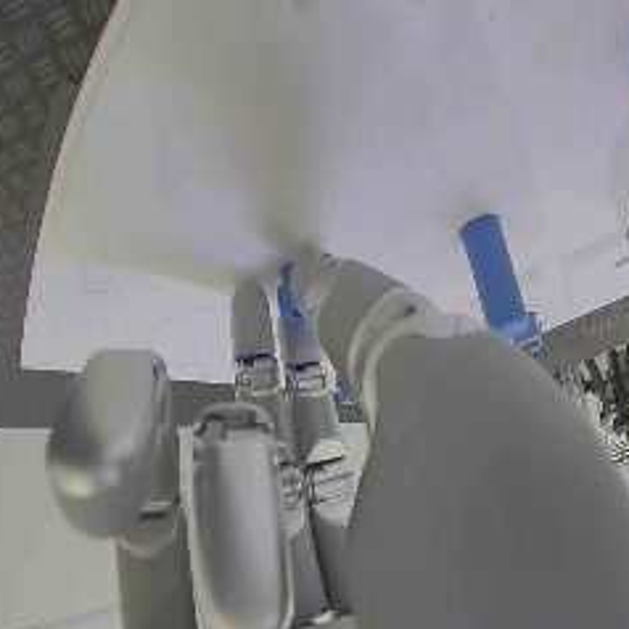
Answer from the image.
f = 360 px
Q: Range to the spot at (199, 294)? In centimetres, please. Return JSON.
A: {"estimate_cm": 15.9}
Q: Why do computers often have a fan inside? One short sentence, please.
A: A fan moves hot air away so the parts don't overheat.
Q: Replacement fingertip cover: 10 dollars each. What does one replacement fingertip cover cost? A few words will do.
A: 10 dollars each
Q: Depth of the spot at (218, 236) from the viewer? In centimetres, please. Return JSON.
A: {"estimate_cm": 13.1}
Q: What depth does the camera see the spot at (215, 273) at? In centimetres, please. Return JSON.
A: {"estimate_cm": 14.9}
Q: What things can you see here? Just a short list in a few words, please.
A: Robot fingers, blue cylinder, white panel, textured dark surface
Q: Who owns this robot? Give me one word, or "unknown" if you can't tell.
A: Unknown
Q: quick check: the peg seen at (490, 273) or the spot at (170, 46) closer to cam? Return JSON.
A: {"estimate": "spot at (170, 46)"}
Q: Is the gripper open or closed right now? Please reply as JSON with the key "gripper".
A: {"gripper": "closed"}
